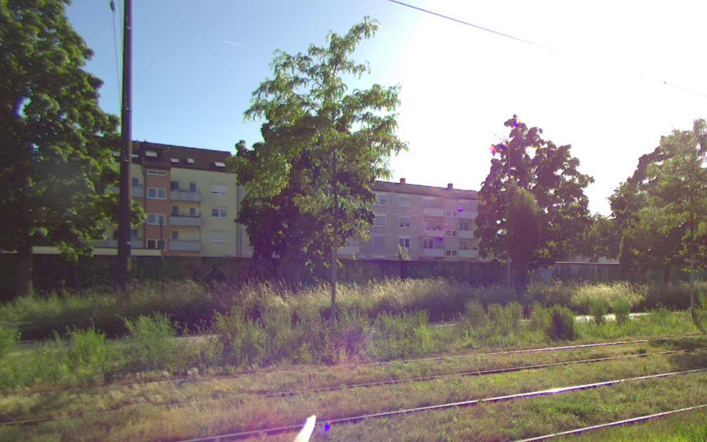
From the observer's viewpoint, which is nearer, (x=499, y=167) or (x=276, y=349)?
(x=276, y=349)

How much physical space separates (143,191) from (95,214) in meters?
37.1

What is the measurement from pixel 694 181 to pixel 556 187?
54.5 feet

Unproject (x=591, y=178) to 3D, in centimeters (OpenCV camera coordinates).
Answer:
(1494, -264, 3239)

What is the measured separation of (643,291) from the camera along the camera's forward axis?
24521 mm

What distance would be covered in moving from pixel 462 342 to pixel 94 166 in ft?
61.2

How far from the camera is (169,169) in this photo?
65249 mm

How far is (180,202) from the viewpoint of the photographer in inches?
2579

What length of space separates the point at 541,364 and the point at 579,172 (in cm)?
2599

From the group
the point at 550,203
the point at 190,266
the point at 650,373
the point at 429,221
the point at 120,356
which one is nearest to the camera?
the point at 650,373

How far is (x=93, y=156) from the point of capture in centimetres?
2221

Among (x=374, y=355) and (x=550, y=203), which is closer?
(x=374, y=355)

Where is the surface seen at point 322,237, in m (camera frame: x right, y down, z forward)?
(-1.37, 0.73, 24.88)

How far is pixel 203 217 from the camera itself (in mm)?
66357

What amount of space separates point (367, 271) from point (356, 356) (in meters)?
23.0

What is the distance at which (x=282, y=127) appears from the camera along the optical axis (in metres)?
9.89

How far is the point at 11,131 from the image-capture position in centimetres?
2222

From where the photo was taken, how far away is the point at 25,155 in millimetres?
21079

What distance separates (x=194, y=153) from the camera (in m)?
68.5

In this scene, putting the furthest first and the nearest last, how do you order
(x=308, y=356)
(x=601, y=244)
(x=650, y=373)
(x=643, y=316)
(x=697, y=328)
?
(x=601, y=244)
(x=643, y=316)
(x=697, y=328)
(x=308, y=356)
(x=650, y=373)

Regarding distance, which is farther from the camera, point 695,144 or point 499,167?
point 499,167

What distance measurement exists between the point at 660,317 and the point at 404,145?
9686mm

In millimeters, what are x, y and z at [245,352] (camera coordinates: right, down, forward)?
(-1825, 2181, 9319)
